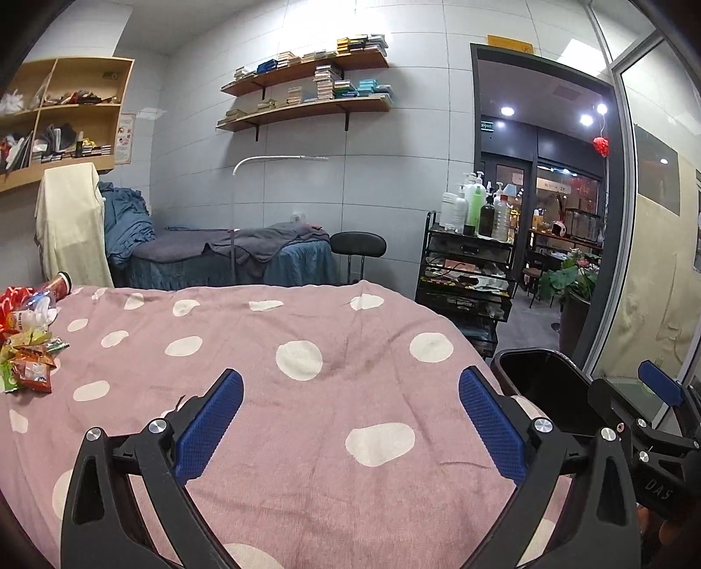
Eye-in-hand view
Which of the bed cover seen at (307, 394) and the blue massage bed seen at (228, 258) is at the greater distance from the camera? The blue massage bed.
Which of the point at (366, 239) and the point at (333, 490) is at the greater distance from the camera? The point at (366, 239).
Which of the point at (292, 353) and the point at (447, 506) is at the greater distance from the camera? The point at (292, 353).
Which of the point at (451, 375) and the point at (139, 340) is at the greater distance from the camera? The point at (139, 340).
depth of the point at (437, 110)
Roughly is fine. 118 cm.
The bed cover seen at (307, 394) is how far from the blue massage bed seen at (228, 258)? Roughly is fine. 87 cm.
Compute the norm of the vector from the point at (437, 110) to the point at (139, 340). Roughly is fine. 161 cm.
